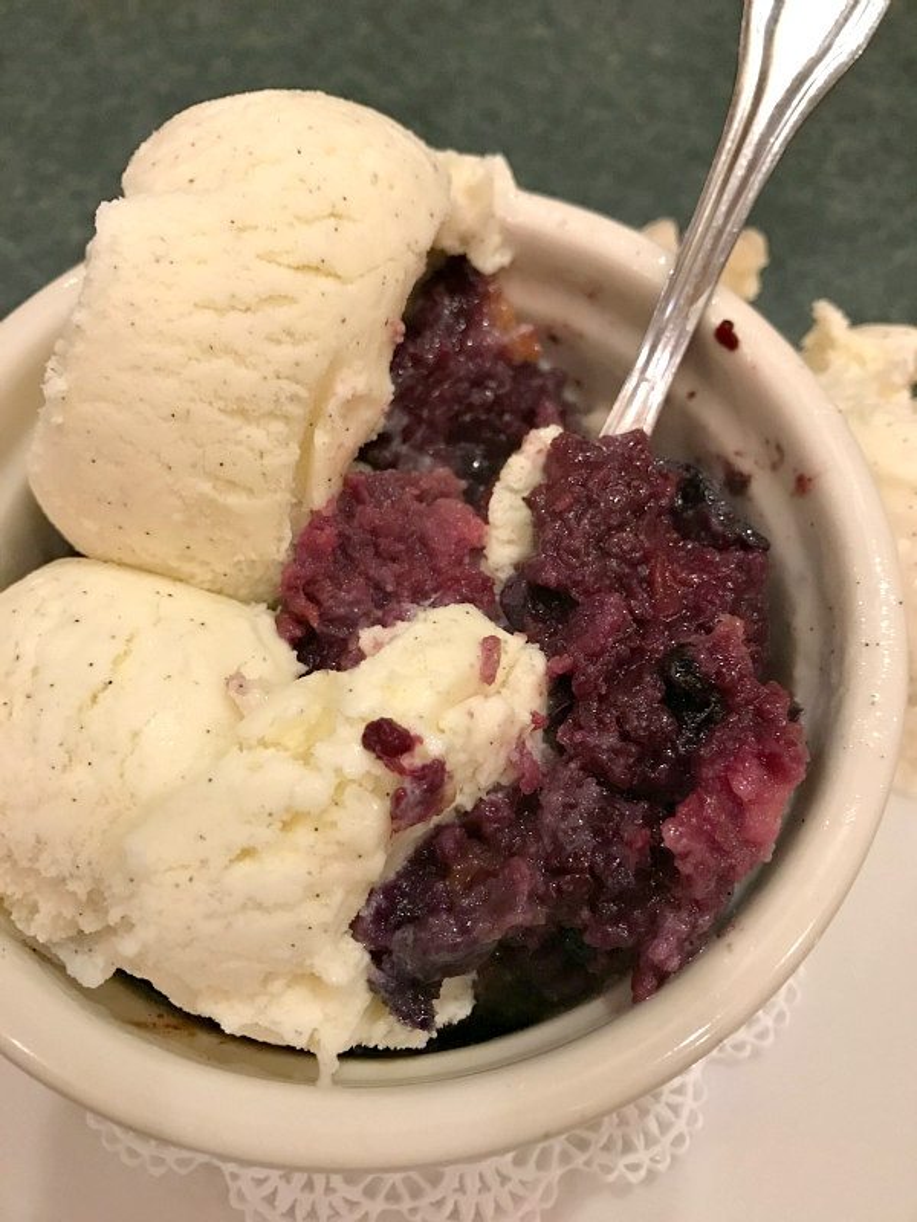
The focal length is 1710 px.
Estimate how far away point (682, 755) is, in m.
0.190
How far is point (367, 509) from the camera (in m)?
0.206
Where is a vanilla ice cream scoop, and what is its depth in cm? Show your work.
Location: (245, 329)
Endpoints: (98, 558), (378, 118)
Size in the image = sqrt((378 - 98)^2 + (558 - 118)^2) = 522 px
Actual size: about 6.0 cm
Distance from the camera = focal length * actual size / size in the image = 1710 * 6.0 / 522 = 19.7 cm
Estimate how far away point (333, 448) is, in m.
0.204
